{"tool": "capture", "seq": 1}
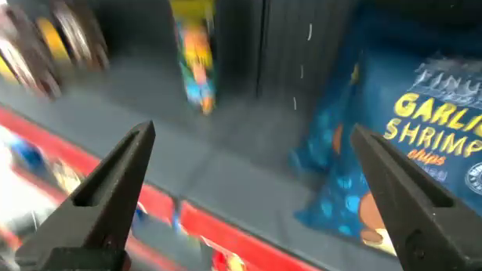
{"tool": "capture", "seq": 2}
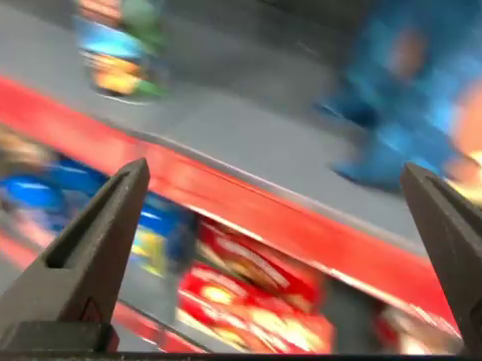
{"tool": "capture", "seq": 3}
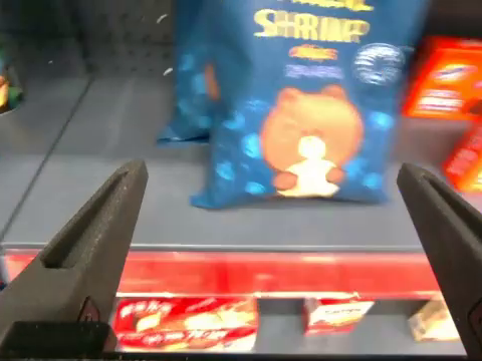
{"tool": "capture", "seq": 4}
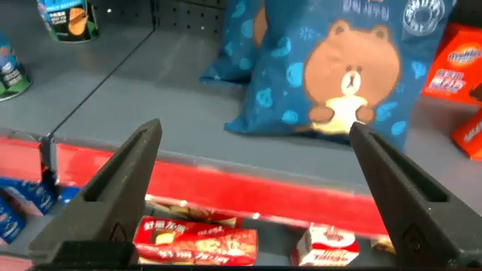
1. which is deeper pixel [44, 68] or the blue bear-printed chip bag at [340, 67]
pixel [44, 68]
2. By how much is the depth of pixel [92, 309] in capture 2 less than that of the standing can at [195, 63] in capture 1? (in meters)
0.374
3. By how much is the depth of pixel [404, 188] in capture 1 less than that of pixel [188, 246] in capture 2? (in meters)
0.596
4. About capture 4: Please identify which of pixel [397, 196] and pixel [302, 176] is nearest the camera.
pixel [397, 196]
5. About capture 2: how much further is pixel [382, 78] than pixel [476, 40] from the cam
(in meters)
0.101
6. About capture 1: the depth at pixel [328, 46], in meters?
0.432
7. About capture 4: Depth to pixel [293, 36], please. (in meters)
0.221
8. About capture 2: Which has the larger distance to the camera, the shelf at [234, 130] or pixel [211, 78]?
pixel [211, 78]
